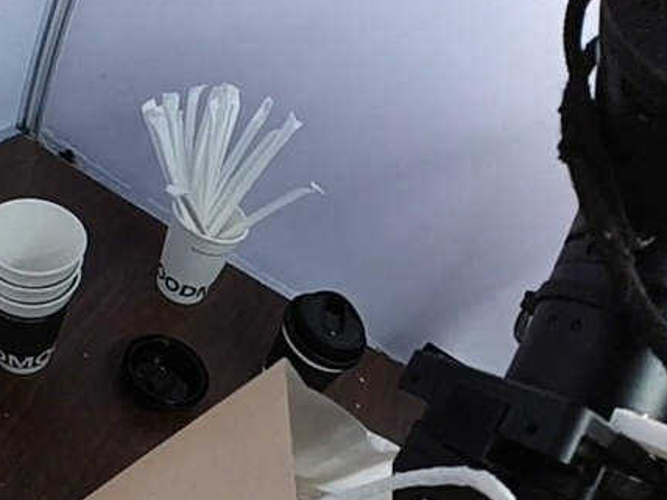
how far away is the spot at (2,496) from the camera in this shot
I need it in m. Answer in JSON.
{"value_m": 0.326}
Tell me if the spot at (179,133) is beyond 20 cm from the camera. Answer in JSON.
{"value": true}
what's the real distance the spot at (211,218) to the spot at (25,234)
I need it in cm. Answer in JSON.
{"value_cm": 21.3}
